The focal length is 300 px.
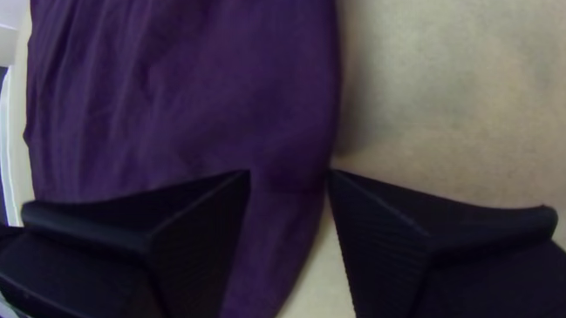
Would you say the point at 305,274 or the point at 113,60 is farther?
the point at 113,60

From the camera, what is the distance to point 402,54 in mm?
107

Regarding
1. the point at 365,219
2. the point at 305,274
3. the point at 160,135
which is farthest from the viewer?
the point at 160,135

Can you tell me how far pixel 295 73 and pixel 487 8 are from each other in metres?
0.086

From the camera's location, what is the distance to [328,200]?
0.129 meters

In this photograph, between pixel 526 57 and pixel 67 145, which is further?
pixel 67 145

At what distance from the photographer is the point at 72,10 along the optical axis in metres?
0.232

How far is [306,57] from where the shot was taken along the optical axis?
117 mm

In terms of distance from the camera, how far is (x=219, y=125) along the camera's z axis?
14.0 centimetres

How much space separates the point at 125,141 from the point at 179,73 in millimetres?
68

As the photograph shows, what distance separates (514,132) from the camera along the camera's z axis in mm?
88

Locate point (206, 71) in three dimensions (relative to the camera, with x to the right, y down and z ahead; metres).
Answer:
(-0.039, -0.043, 0.144)

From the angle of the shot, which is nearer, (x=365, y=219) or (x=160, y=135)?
(x=365, y=219)

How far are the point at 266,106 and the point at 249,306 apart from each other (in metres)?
0.110

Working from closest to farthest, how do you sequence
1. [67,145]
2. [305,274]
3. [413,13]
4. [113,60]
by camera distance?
[413,13] < [305,274] < [113,60] < [67,145]

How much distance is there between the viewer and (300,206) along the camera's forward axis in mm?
131

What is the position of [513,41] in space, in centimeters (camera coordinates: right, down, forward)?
(8.9, -4.0, 8.3)

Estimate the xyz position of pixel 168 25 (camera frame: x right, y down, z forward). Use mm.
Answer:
(-66, -73, 149)

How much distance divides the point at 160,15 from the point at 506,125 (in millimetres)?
181

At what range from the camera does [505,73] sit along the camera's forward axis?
0.087m

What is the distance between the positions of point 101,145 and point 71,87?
0.340ft

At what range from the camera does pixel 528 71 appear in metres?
0.082
